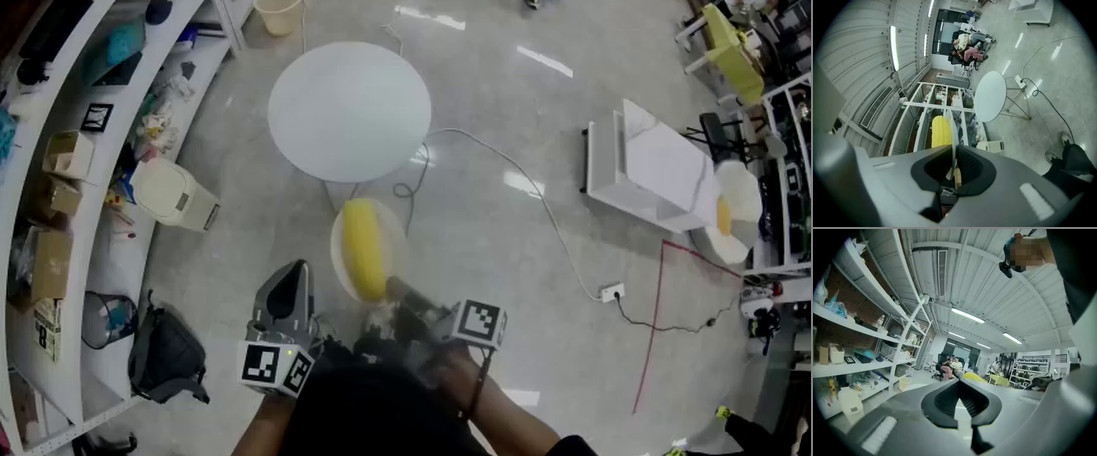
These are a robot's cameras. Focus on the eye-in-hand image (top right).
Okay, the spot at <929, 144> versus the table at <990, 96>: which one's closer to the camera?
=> the table at <990, 96>
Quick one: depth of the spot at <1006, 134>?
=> approx. 94.0 cm
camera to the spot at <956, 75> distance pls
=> approx. 290.5 cm
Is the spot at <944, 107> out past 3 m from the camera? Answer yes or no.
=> no
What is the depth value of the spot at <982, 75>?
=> approx. 178.3 cm
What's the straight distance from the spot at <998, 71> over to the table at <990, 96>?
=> approx. 115.8 cm
